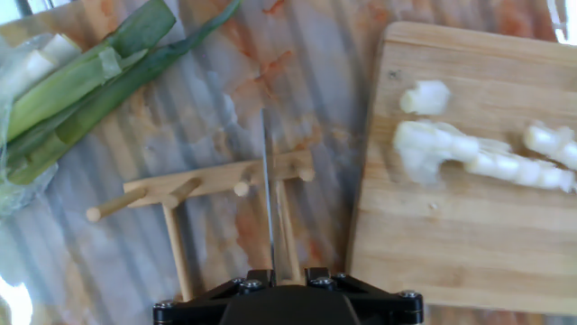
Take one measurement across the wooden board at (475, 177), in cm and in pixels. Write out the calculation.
Physical size ~ 23.3 cm
Endpoints: (459, 304), (494, 35)
Apparent size = sqrt((494 - 459)**2 + (304 - 35)**2) = 271 px
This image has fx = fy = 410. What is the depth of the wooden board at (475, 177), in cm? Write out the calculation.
Depth = focal length * physical size / apparent size = 410 * 23.3 / 271 = 35.3 cm
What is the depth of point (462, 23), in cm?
34.9
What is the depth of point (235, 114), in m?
0.348
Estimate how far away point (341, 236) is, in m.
0.368
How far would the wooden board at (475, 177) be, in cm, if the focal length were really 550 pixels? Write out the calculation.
Depth = focal length * physical size / apparent size = 550 * 23.3 / 271 = 47.3 cm
